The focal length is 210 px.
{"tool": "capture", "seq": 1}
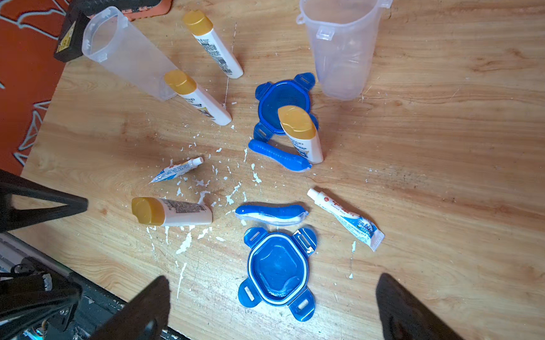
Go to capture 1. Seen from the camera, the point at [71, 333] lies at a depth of 387 millimeters.
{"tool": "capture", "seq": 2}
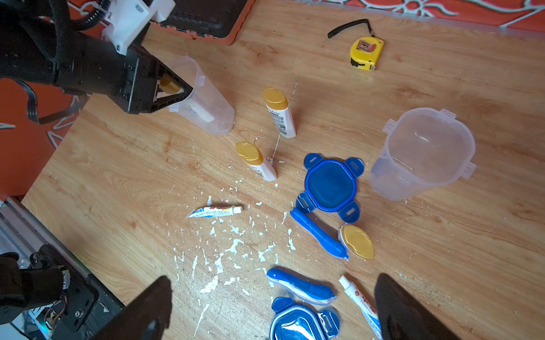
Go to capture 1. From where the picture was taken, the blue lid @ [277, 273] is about 294 millimeters away.
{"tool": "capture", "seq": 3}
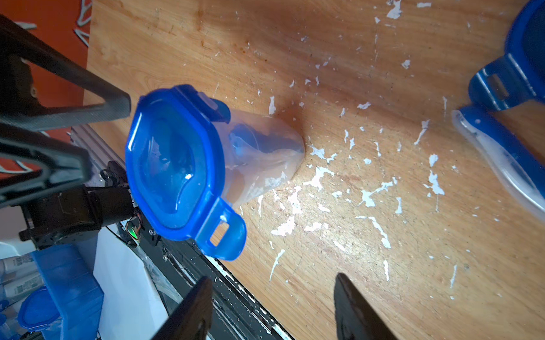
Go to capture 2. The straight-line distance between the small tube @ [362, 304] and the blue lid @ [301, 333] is 100 millimeters.
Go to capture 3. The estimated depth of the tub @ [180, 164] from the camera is 121 millimeters.
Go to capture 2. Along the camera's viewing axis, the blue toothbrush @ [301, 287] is 327 millimeters out.
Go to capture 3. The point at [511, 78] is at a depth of 147 millimeters.
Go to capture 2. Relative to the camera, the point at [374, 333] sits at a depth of 303 millimeters.
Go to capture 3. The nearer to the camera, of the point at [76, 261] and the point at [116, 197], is the point at [116, 197].
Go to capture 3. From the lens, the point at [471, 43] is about 160 millimeters away.
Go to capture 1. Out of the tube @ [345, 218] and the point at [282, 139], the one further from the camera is the point at [282, 139].
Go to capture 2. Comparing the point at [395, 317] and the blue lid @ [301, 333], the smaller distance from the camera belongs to the point at [395, 317].
